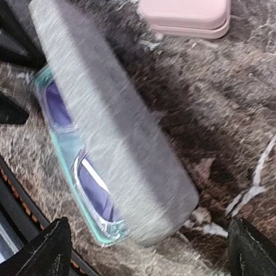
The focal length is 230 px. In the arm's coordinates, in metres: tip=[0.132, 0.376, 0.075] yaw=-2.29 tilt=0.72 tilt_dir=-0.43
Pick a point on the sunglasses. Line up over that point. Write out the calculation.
Sunglasses: pixel (92, 190)
Where the gripper would land: (149, 232)
Gap right in the image ≈ -0.046 m
Gap up in the image ≈ 0.015 m
Image right, in the arm's axes = (cos(yaw), sin(yaw)) = (cos(-2.29), sin(-2.29)) = (-0.659, -0.752)
Image up, in the arm's axes = (-sin(yaw), cos(yaw)) = (0.752, -0.659)
Move = gap right × image right + gap up × image up = -0.046 × (-0.659, -0.752) + 0.015 × (0.752, -0.659) = (0.042, 0.025) m
Target = tip + move = (0.132, 0.376) + (0.042, 0.025) = (0.174, 0.401) m
Length of the move = √(0.042² + 0.025²) = 0.049 m
Lined up before the move (within 0.02 m)? 0.049 ≥ 0.02, so no
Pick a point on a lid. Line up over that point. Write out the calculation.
Lid: pixel (102, 116)
Where the gripper would land: (149, 232)
Gap right in the image ≈ -0.014 m
Gap up in the image ≈ 0.050 m
Image right, in the arm's axes = (cos(yaw), sin(yaw)) = (cos(-2.29), sin(-2.29)) = (-0.659, -0.752)
Image up, in the arm's axes = (-sin(yaw), cos(yaw)) = (0.752, -0.659)
Move = gap right × image right + gap up × image up = -0.014 × (-0.659, -0.752) + 0.050 × (0.752, -0.659) = (0.047, -0.022) m
Target = tip + move = (0.132, 0.376) + (0.047, -0.022) = (0.179, 0.354) m
Length of the move = √(0.047² + (-0.022)²) = 0.052 m
Lined up before the move (within 0.02 m)? 0.052 ≥ 0.02, so no
